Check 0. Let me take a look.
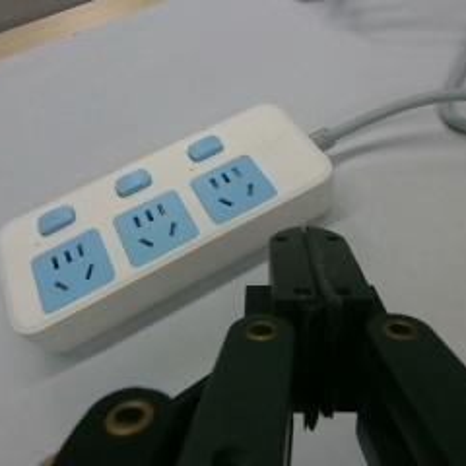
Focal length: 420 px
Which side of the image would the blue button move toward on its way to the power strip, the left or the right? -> Right
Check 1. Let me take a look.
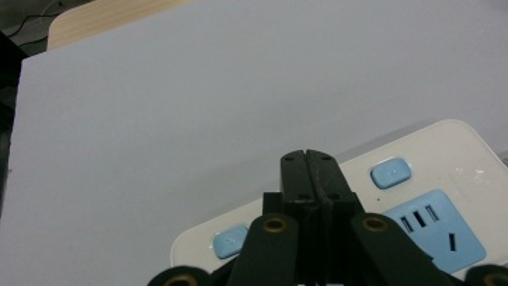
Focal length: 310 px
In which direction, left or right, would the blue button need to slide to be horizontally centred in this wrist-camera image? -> Left
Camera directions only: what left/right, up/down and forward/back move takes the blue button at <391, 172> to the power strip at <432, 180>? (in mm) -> 19 mm right; 4 mm down; 3 mm back
